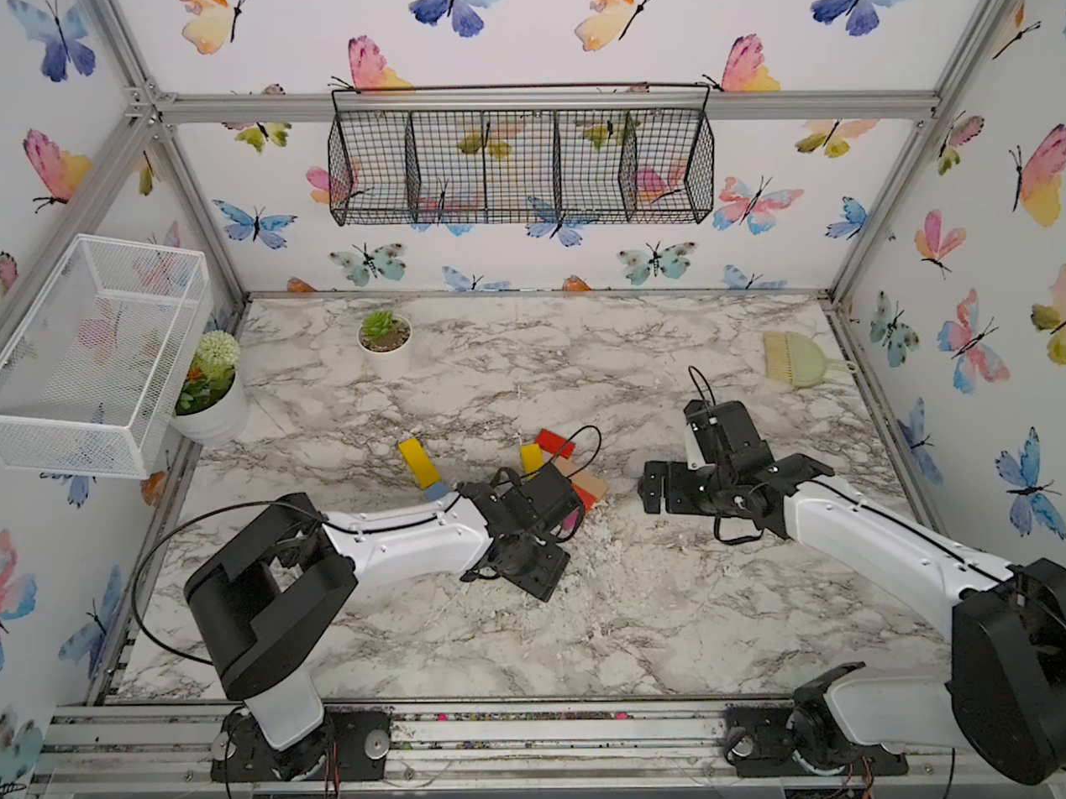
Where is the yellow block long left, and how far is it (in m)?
(427, 476), 0.983 m
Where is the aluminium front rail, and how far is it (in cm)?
(674, 738), 76.3 cm
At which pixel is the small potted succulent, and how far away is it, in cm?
(385, 336), 105.8 cm
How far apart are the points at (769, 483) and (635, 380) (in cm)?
49.1
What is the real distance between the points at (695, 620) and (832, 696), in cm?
22.5
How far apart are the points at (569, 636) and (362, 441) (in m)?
0.436
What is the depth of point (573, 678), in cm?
80.8
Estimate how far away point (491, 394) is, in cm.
108.8
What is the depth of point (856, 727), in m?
0.620
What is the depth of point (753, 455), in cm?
69.2
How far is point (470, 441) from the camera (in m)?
1.027
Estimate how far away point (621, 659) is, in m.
0.820
